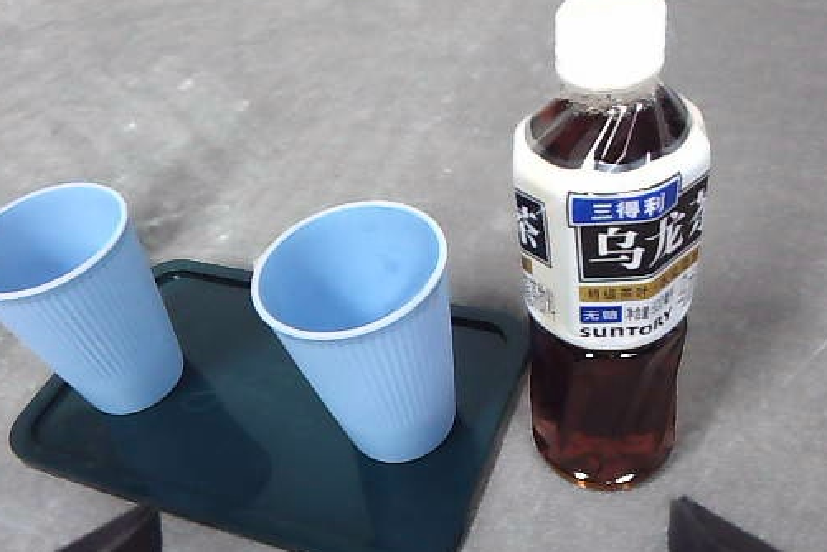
Can the camera see the tray right now?
yes
